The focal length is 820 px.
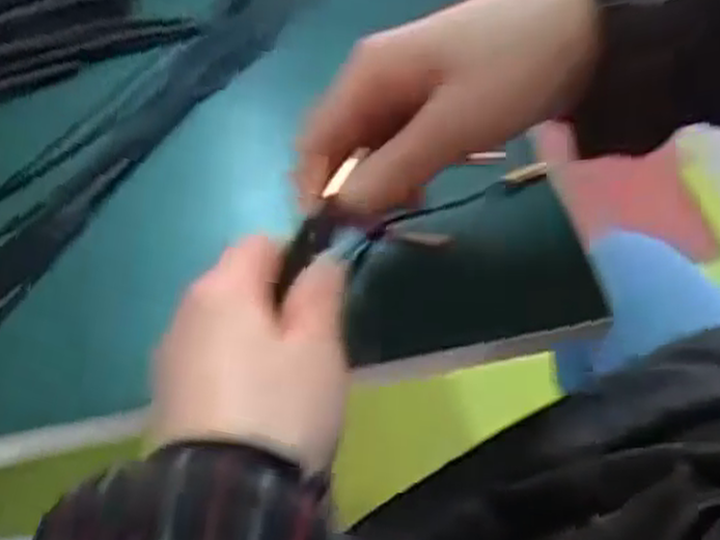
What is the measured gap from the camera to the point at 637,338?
0.72 meters

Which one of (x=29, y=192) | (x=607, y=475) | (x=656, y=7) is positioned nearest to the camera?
(x=656, y=7)

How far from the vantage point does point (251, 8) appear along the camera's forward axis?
50.5 cm

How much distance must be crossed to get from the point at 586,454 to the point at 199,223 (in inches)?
13.42

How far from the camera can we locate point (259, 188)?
648 mm

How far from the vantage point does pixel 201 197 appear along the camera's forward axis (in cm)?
64.7

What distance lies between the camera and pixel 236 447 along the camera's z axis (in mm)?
214

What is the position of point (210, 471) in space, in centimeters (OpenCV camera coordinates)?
(-3.7, 5.0, 20.5)

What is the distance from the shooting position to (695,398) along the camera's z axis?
564mm

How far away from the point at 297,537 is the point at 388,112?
16.4cm

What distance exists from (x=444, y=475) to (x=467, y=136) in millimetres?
354

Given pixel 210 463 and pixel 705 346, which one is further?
pixel 705 346

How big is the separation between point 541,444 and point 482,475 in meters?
0.05

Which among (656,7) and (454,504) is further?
(454,504)

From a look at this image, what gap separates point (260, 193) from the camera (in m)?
0.65

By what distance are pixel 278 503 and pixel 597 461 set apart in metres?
0.40

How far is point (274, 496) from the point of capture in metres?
0.21

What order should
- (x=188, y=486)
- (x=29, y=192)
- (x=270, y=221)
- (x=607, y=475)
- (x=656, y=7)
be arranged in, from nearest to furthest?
(x=188, y=486)
(x=656, y=7)
(x=29, y=192)
(x=607, y=475)
(x=270, y=221)

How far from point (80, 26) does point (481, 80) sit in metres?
0.28

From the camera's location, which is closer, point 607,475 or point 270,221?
point 607,475

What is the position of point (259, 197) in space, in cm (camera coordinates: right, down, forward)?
(-8.1, -5.8, 65.6)

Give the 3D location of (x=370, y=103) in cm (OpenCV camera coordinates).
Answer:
(0.4, -6.2, 30.5)

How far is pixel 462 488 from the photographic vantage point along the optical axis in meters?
0.59
